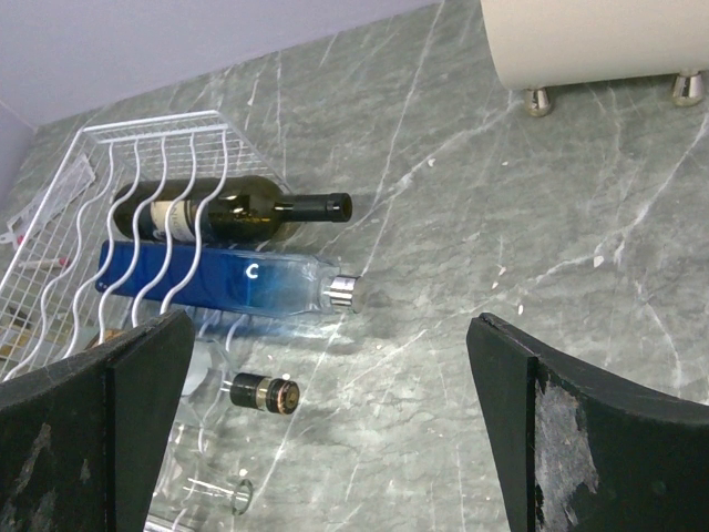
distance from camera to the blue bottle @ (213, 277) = 18.2 in.
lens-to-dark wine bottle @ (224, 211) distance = 19.6 in.
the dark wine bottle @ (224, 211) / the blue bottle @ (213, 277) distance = 3.0 in.
